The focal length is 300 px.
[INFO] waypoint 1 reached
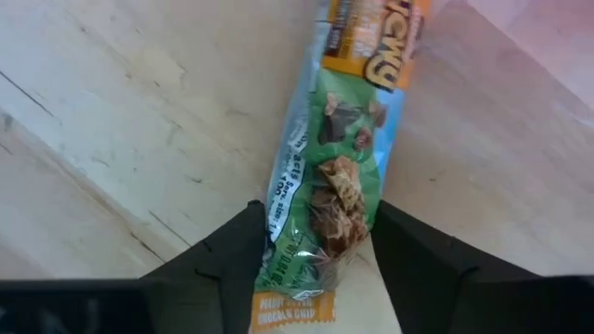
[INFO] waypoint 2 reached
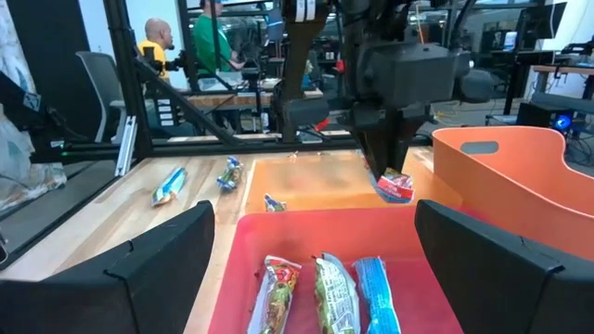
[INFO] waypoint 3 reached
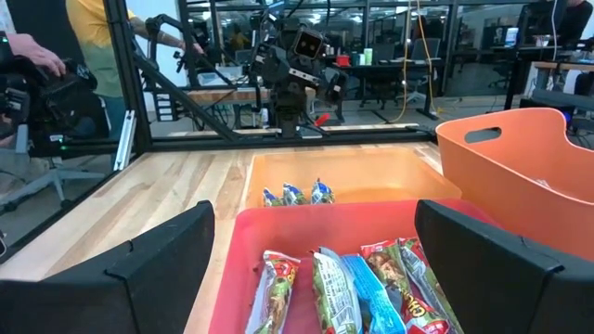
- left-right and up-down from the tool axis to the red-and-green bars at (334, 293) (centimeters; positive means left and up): (-2.2, -13.6)
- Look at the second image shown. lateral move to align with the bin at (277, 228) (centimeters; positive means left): +3.1
